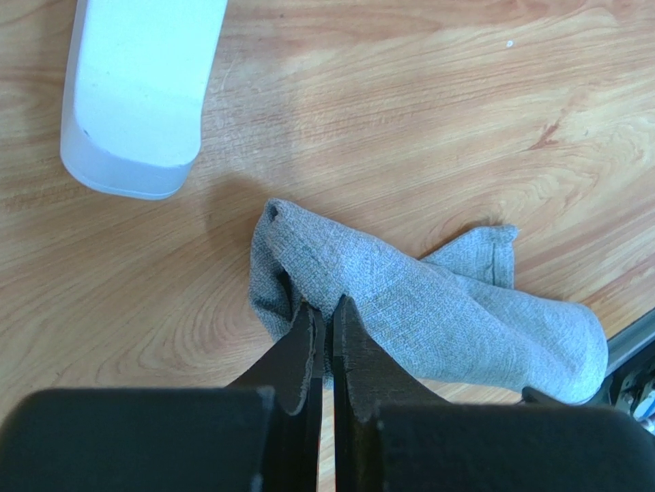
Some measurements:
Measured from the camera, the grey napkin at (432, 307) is 0.176 meters away.
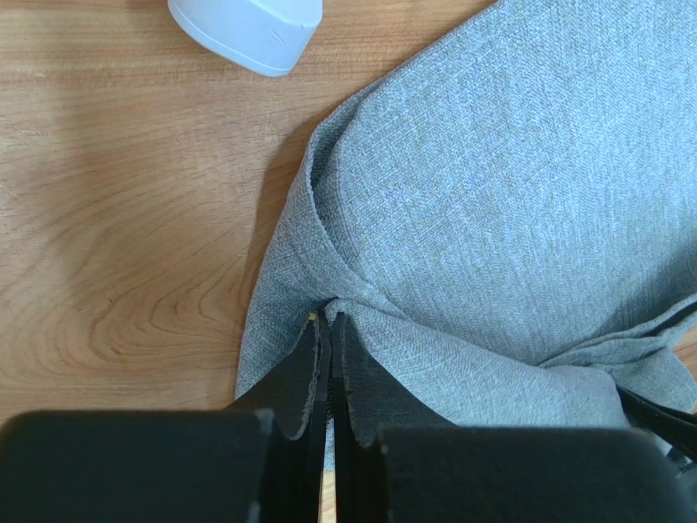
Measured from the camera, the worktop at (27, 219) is 0.108 meters away.
